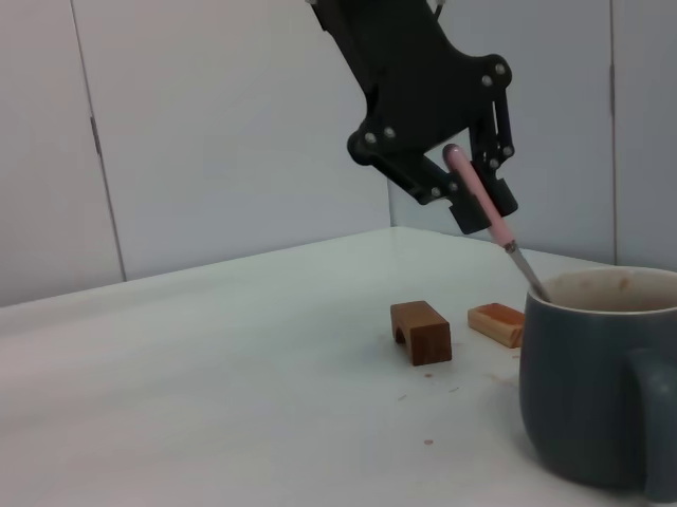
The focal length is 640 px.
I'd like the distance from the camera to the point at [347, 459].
34.7 centimetres
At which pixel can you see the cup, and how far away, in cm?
[587, 401], 28.5 centimetres
